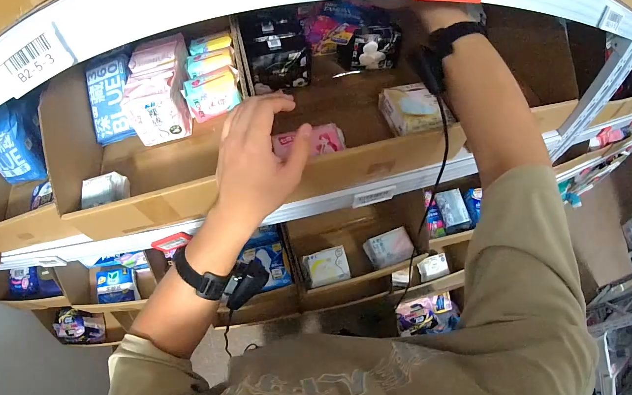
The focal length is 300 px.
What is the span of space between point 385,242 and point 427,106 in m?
0.386

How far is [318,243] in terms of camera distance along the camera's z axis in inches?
31.48

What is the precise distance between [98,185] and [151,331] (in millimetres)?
234

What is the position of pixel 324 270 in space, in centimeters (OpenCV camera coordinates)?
(1.9, 16.7, 68.4)

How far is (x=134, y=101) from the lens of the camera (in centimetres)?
40.3

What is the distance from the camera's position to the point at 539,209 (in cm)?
21.6

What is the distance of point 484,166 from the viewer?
287 millimetres

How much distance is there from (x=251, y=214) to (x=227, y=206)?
26mm

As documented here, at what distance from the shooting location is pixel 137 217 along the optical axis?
1.210 ft

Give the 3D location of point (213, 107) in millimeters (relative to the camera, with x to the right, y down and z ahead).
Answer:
(-175, -153, 483)

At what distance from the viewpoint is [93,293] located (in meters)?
0.676

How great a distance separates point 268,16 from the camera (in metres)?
0.514

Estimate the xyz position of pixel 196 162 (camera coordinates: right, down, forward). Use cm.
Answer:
(-19.8, -5.7, 47.5)

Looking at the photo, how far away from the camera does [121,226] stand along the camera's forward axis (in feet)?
1.237

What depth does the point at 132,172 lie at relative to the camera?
45.8 centimetres
